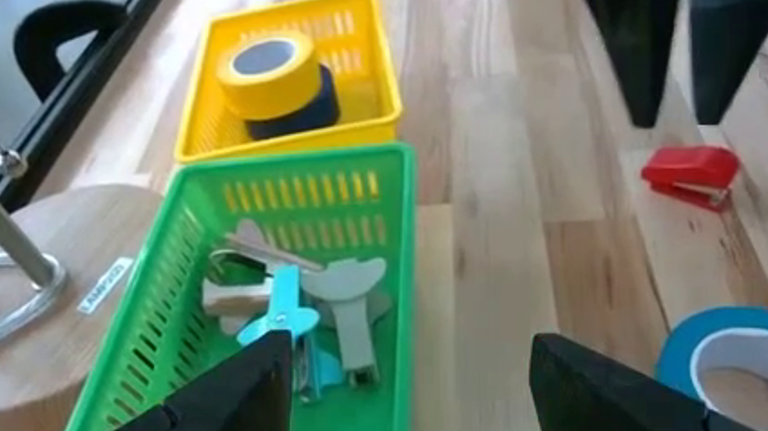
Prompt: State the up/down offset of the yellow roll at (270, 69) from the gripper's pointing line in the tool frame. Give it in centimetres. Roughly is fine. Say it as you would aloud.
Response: up five centimetres

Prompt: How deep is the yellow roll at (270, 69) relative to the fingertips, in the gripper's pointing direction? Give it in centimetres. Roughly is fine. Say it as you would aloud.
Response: twenty-six centimetres

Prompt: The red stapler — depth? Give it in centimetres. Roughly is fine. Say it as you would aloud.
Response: twenty-seven centimetres

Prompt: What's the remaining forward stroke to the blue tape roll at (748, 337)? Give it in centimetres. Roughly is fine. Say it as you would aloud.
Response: nine centimetres

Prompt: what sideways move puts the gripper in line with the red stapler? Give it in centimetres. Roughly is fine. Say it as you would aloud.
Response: right fourteen centimetres

